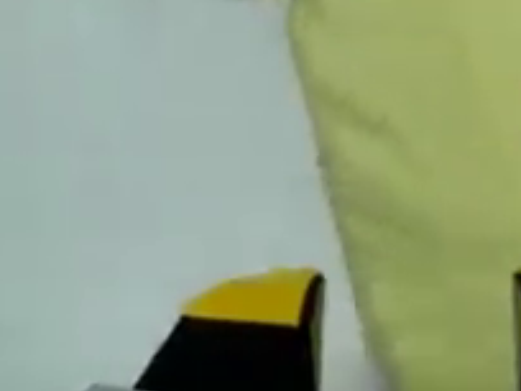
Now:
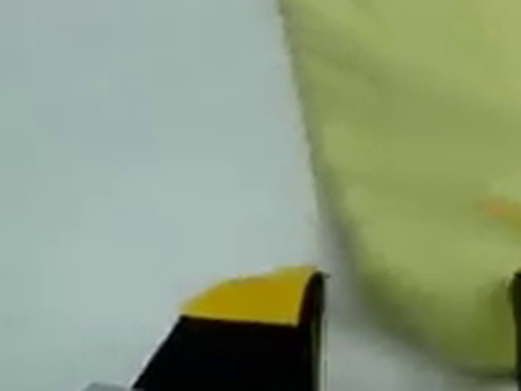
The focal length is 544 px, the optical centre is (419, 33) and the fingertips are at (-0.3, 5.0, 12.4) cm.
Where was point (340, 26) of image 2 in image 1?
[378, 176]
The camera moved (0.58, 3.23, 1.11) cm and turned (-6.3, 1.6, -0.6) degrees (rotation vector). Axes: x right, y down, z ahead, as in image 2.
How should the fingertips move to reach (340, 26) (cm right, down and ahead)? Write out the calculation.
Same point in image 1: (378, 176)
Lens distortion: small
With the camera's turn undone = (378, 176) rotated by (6.3, -1.6, 0.6) degrees = (363, 113)
Shift in y = 113 − 26 = 87 px
Pixels from centre = 113 − 33 = 80 px
Depth = (focal length × move down − pixels from centre × move ahead) / shift = (544 × 3.23 − 80 × 1.11) / 87 = (1757.12 − 88.8) / 87 = 1668.32 / 87 = 19.2 cm
Right of the camera = (x − centre x) × depth / focal length = (340 − 419) × 19.2 / 544 = -2.8 cm
Down from the camera = (y − centre y) × depth / focal length = (26 − 33) × 19.2 / 544 = -0.2 cm
Offset = (right, down, depth) − fingertips = (-2.8, -0.2, 19.2) − (-0.3, 5.0, 12.4) = (-2.5, -5.2, 6.8) cm
Is that point where the fingertips would close? no
